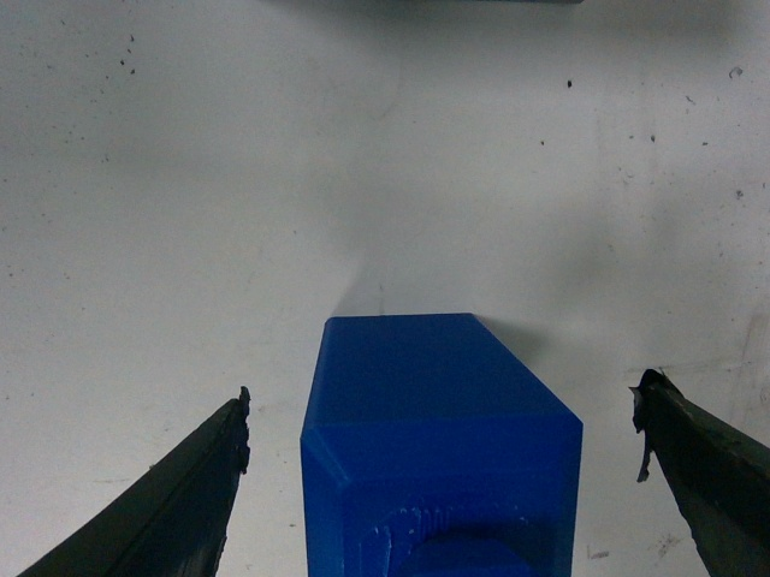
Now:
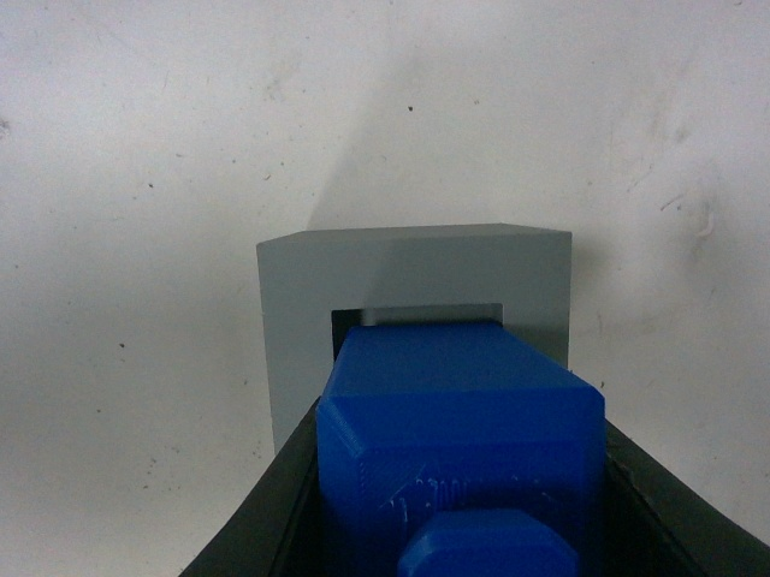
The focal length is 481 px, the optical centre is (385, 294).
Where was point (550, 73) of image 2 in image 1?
out of view
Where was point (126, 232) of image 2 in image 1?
out of view
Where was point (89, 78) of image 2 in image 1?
out of view
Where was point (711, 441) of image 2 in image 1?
out of view
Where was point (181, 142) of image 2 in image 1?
out of view
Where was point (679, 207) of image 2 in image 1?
out of view
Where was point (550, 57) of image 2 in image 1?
out of view
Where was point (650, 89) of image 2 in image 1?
out of view
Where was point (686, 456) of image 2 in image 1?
out of view
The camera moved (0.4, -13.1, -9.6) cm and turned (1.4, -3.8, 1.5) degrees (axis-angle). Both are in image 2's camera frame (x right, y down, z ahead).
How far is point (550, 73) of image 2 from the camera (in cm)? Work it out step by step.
Match in image 1: out of view, so can't triangulate
Depth by eye ≈ 19.9 cm
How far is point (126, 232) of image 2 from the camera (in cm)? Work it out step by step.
Match in image 1: out of view, so can't triangulate
Depth by eye ≈ 20.9 cm
